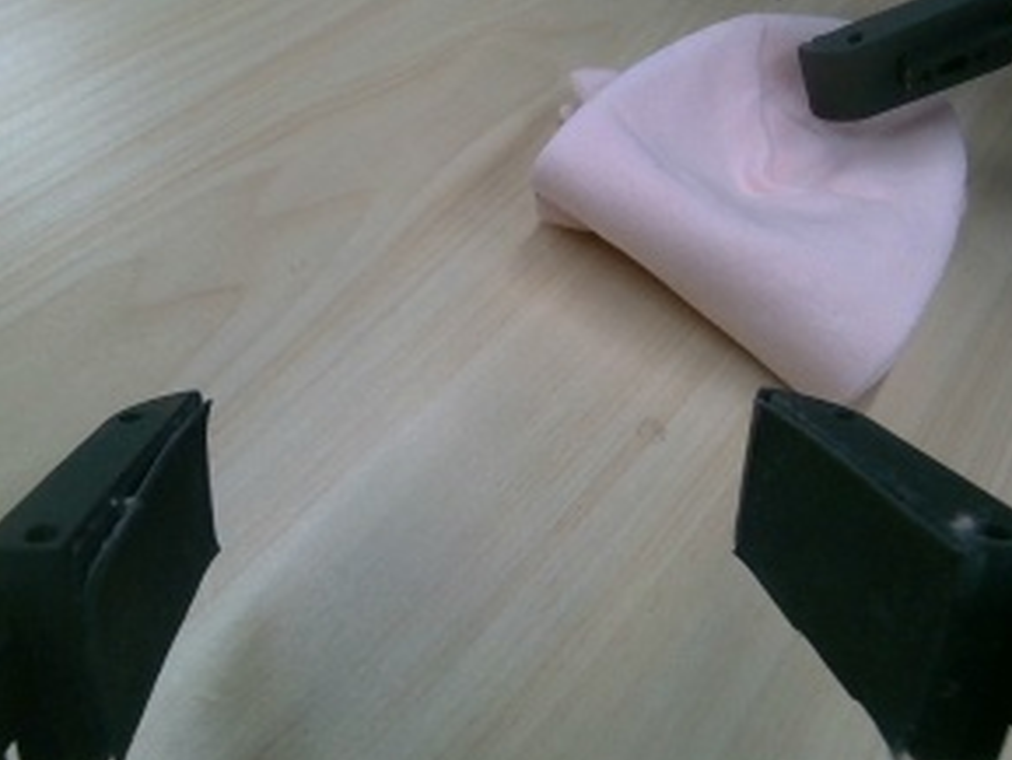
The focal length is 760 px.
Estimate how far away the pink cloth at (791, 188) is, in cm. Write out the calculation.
True size ≈ 8.6 cm
Edges: (623, 74), (933, 284)
Apparent size = √((933 - 623)² + (284 - 74)²) = 374 px
Distance = focal length × true size / apparent size = 760 × 8.6 / 374 = 17.5 cm
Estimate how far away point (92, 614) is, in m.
0.067
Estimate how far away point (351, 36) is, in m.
0.216
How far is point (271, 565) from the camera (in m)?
0.139
